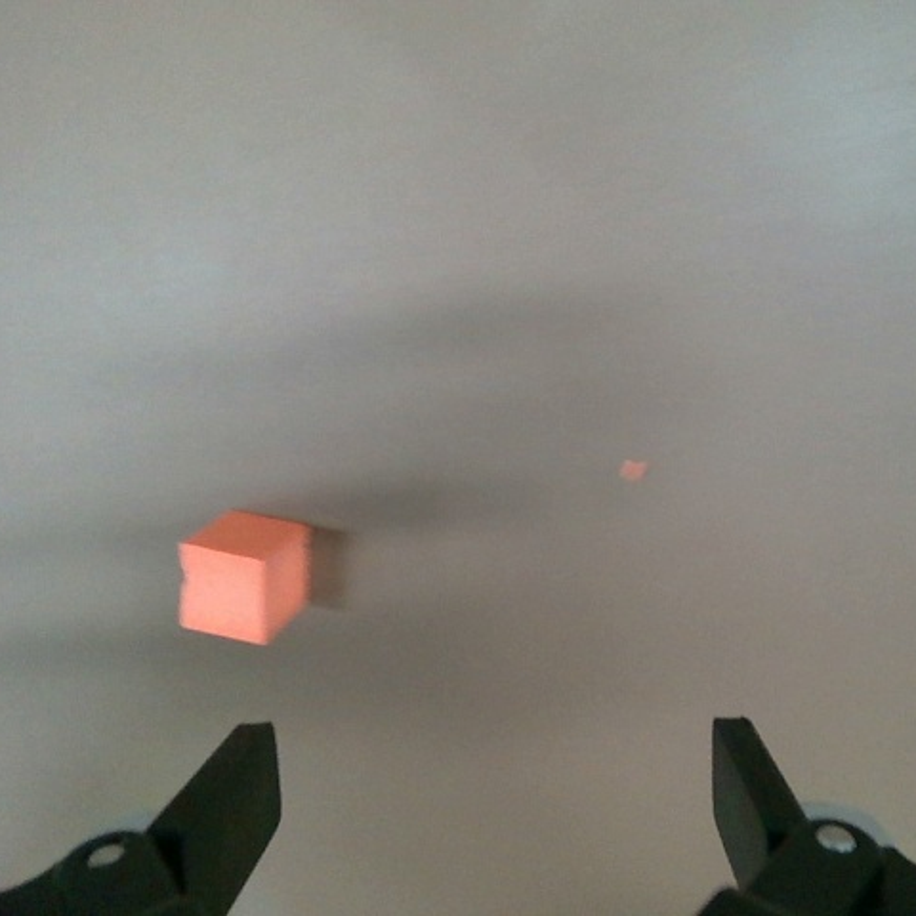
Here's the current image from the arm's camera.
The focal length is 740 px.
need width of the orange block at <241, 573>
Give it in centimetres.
8 centimetres
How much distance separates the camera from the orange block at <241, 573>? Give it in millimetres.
463 millimetres
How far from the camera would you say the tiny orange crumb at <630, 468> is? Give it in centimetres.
47 centimetres
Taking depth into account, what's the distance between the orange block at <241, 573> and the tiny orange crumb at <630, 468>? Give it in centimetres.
25 centimetres
